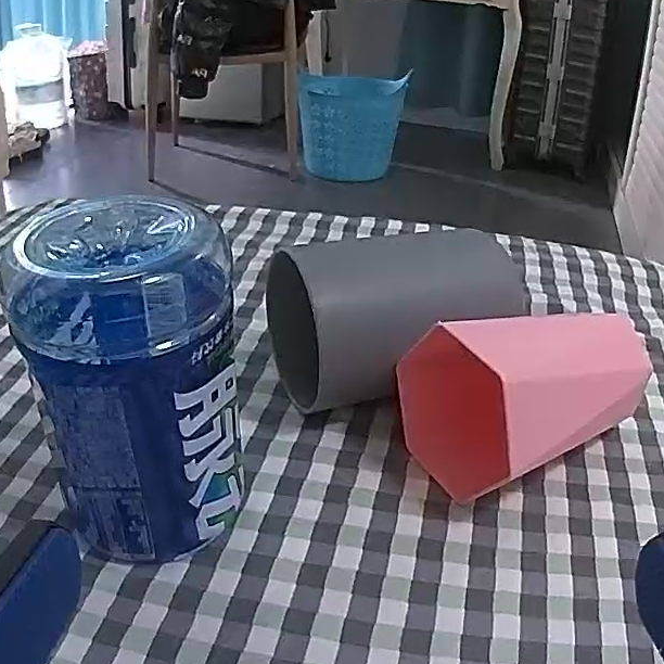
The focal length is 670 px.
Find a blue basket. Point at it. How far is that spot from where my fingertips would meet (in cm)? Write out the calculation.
Where the fingertips would meet: pixel (365, 520), depth: about 12.9 cm
Blue basket: pixel (346, 118), depth: about 196.6 cm
Forward = object depth - fingertip depth = 196.6 - 12.9 = 183.7 cm
Right of the fingertips: about -4.2 cm
Down from the fingertips: about -69.9 cm
Total distance = sqrt(forward^2 + right^2 + down^2) = sqrt(183.7^2 + (-4.2)^2 + (-69.9)^2) = 196.6 cm
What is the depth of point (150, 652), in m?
0.184
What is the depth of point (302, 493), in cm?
25.1
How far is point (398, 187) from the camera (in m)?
2.082
